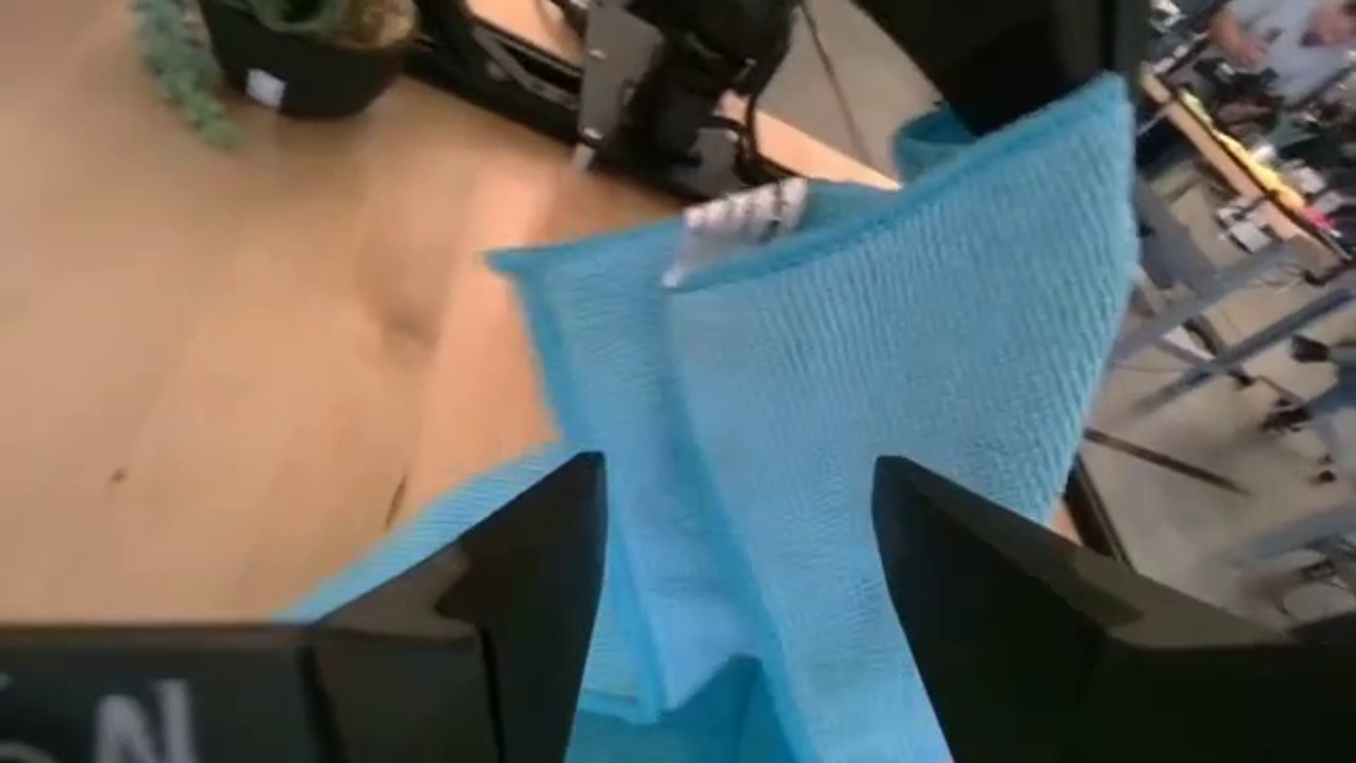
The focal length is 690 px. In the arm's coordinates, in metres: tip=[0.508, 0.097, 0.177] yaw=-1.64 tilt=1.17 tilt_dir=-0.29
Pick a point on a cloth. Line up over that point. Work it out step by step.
Cloth: pixel (850, 363)
Going straight down, the gripper lands: below the picture
Offset right in the picture ≈ 0.022 m
Offset up in the picture ≈ 0.035 m
Picture right, in the arm's axes = (cos(yaw), sin(yaw)) = (cos(-1.64), sin(-1.64)) = (-0.069, -0.998)
Picture up, in the arm's axes = (-sin(yaw), cos(yaw)) = (0.998, -0.069)
Move = offset right · picture right + offset up · picture up = 0.022 · (-0.069, -0.998) + 0.035 · (0.998, -0.069) = (0.033, -0.024) m
New position = tip + move = (0.508, 0.097) + (0.033, -0.024) = (0.541, 0.073) m
Length of the move = √(0.033² + (-0.024)²) = 0.041 m
Already lined up (within 0.02 m)? 0.041 ≥ 0.02, so no
